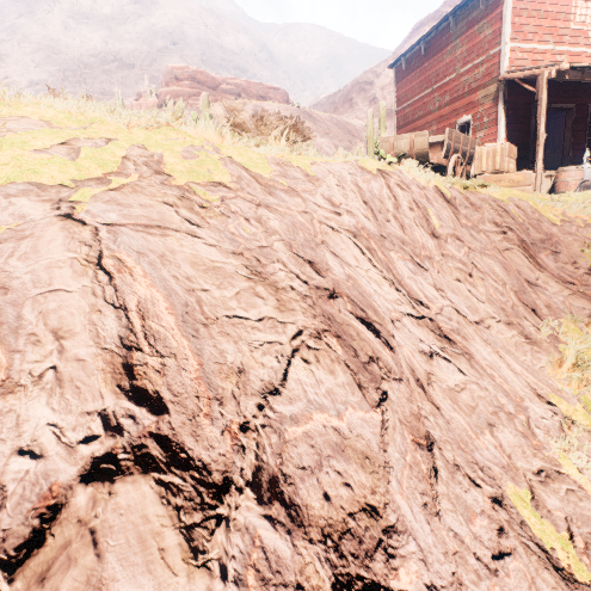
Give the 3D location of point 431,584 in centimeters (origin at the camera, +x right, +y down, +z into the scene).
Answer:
(50, 106, 134)

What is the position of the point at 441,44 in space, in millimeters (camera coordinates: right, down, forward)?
(5897, -10066, 15096)

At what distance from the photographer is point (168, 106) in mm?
4792

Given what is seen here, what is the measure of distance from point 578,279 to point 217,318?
536 centimetres

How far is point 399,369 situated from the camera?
2163 mm

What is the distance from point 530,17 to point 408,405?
15.3 metres

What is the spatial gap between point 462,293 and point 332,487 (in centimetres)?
321

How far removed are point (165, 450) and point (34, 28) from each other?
106 meters

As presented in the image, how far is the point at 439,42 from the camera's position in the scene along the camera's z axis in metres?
15.1

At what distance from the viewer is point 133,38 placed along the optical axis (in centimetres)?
7906

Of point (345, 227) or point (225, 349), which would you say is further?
point (345, 227)

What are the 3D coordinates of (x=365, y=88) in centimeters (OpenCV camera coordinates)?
(1072, -3083, 5696)

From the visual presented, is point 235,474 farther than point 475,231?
No

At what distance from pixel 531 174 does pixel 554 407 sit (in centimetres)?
615

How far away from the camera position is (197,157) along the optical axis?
361 cm

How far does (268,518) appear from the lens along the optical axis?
118 centimetres

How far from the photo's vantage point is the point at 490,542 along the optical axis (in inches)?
63.4

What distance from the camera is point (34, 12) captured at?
270ft

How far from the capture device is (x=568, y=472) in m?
2.28

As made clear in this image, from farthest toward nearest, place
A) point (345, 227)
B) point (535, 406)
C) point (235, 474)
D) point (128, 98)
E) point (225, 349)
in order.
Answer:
point (128, 98) > point (345, 227) > point (535, 406) > point (225, 349) > point (235, 474)

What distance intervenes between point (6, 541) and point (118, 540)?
0.24m

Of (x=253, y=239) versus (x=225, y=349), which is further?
(x=253, y=239)

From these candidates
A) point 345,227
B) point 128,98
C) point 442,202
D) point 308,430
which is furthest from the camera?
point 128,98
